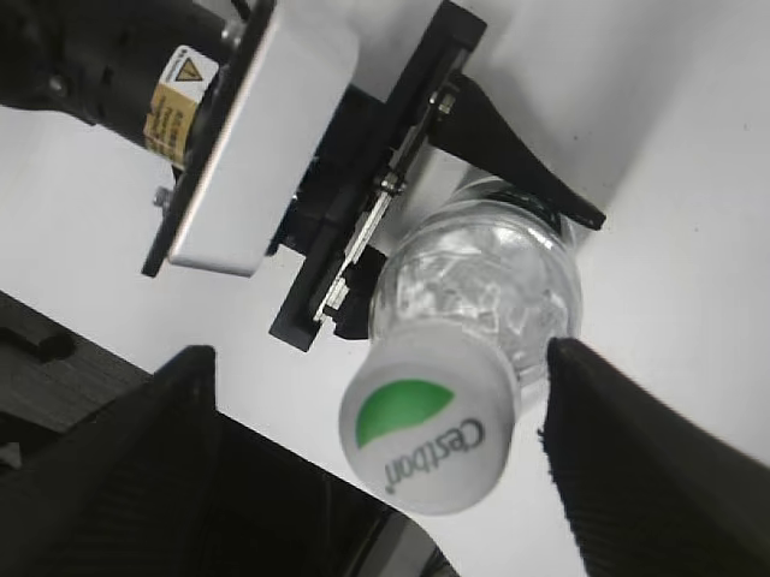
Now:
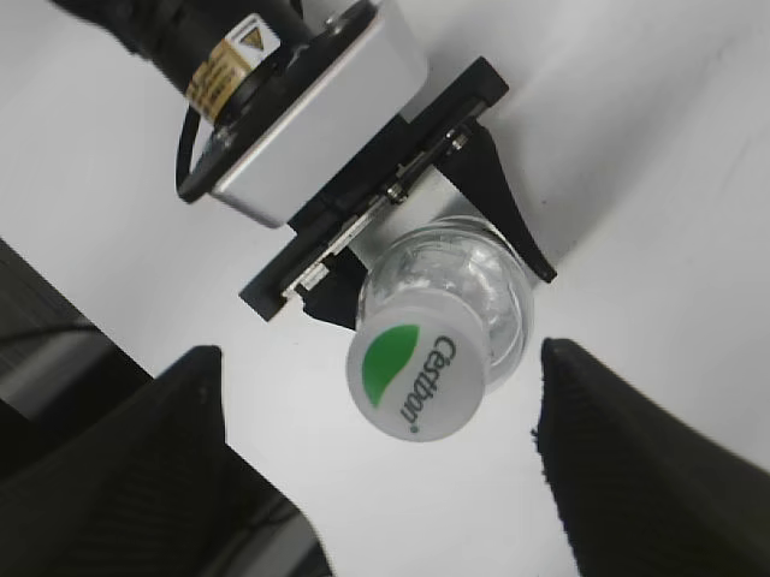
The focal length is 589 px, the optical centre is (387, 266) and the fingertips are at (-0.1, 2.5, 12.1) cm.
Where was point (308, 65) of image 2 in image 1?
[223, 90]
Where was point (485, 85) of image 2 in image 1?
[459, 31]
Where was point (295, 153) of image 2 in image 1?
[237, 194]
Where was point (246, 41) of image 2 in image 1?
[181, 77]
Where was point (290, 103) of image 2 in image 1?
[214, 141]
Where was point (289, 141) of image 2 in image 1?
[225, 184]
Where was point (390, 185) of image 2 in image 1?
[383, 178]
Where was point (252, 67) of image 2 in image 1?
[197, 102]
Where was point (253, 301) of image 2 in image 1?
[284, 335]
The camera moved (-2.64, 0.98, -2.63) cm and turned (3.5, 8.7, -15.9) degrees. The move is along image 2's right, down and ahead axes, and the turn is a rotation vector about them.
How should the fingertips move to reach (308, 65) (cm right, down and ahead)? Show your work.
In image 1: (223, 90)
Lens distortion: small
Corrected for the turn = (223, 90) rotated by (-3.5, -8.7, 15.9) degrees = (180, 69)
Shift in x = 180 - 308 = -128 px
Pixels from centre = 180 - 387 = -207 px
Depth = (focal length * move right - pixels from centre * move ahead) / shift = (589 * (-2.64) - (-207) * (-2.63)) / (-128) = (-1554.96 - 544.41) / (-128) = -2099.37 / (-128) = 16.4 cm
Right of the camera = (x - centre x) * depth / focal length = (308 - 387) * 16.4 / 589 = -2.2 cm
Down from the camera = (y - centre y) * depth / focal length = (65 - 266) * 16.4 / 589 = -5.6 cm
From the fingertips = (right, down, depth) - fingertips = (-2.2, -5.6, 16.4) - (-0.1, 2.5, 12.1) = (-2.1, -8.1, 4.3) cm
Between the fingers? no
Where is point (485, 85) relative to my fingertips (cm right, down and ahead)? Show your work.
In image 1: (459, 31)
Lens distortion: small
Corrected for the turn = (459, 31) rotated by (-3.5, -8.7, 15.9) degrees = (424, 90)
Shift in x = 424 - 485 = -61 px
Pixels from centre = 424 - 387 = 37 px
Depth = (focal length * move right - pixels from centre * move ahead) / shift = (589 * (-2.64) - 37 * (-2.63)) / (-61) = (-1554.96 - (-97.31)) / (-61) = -1457.65 / (-61) = 23.9 cm
Right of the camera = (x - centre x) * depth / focal length = (485 - 387) * 23.9 / 589 = 4.0 cm
Down from the camera = (y - centre y) * depth / focal length = (85 - 266) * 23.9 / 589 = -7.3 cm
From the fingertips = (right, down, depth) - fingertips = (4.0, -7.3, 23.9) - (-0.1, 2.5, 12.1) = (4.1, -9.8, 11.8) cm
Between the fingers? no
